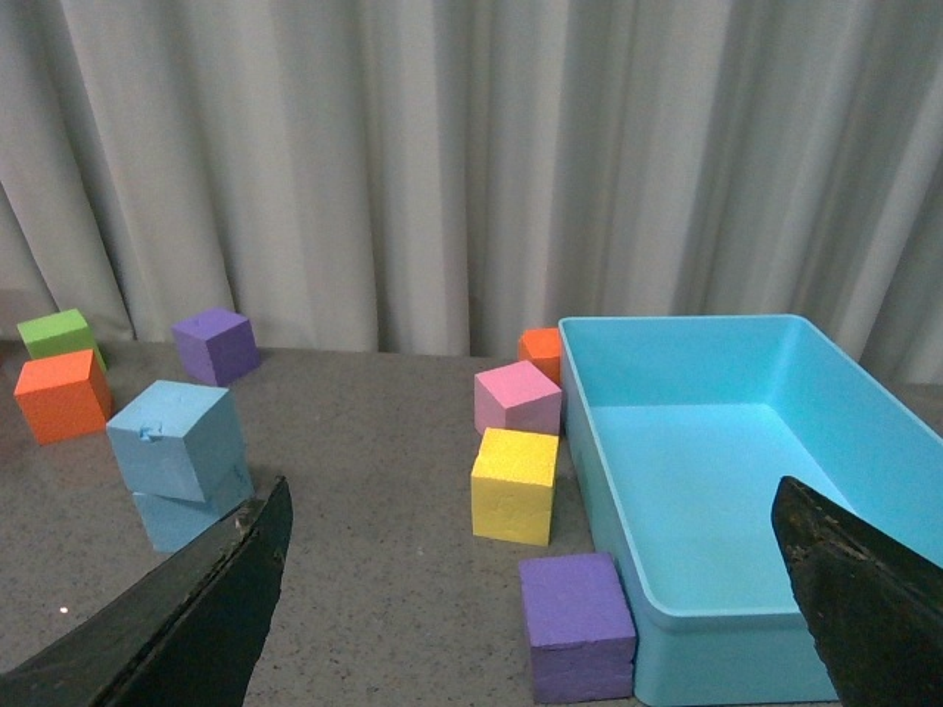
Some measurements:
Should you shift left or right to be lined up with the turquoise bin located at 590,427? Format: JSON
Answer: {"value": "right"}
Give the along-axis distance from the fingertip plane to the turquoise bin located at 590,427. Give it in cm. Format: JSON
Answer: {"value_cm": 26}
